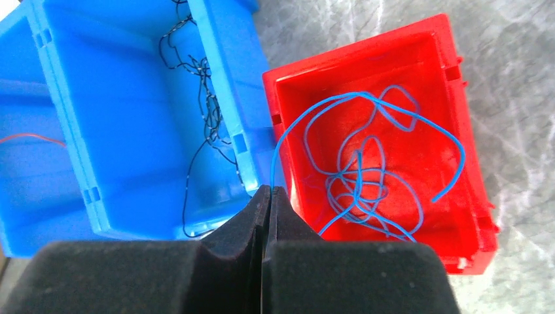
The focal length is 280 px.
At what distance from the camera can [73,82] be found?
232mm

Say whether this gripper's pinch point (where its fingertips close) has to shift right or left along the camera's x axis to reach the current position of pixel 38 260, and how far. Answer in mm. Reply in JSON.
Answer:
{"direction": "left", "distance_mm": 22}

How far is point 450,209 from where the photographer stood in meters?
0.230

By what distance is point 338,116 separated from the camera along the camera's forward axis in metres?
0.257

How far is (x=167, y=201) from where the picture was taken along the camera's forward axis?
0.282m

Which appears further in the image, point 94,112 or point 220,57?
point 94,112

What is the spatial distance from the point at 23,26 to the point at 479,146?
1.313 ft

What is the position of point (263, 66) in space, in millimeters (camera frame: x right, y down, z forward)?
(-18, -84, 266)

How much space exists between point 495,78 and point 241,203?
0.247 metres

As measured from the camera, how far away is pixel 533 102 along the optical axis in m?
0.211

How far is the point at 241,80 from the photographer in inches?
8.04

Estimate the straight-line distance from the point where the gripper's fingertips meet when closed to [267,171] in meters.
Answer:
0.043

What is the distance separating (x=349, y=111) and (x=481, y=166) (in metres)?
0.115

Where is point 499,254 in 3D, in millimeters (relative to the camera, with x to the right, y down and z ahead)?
(177, 81, 230)

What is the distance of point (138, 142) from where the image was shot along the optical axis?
0.893ft

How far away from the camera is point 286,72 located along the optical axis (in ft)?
0.643

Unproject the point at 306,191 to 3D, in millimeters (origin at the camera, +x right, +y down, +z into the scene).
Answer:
(18, 26, 211)

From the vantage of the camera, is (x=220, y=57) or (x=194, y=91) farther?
(x=194, y=91)

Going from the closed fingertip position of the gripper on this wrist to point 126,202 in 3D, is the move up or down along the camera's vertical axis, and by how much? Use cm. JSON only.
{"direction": "down", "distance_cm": 2.2}

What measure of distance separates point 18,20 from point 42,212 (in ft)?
0.653

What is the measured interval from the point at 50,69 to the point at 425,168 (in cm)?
32.1

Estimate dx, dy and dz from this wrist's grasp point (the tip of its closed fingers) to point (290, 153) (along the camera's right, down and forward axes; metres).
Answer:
(0.012, -0.020, 0.053)

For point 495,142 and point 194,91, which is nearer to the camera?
point 495,142

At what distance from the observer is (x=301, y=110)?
227 millimetres

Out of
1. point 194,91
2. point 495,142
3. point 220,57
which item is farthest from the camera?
point 194,91

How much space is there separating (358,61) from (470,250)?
14.5 centimetres

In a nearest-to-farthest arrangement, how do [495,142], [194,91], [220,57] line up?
1. [220,57]
2. [495,142]
3. [194,91]
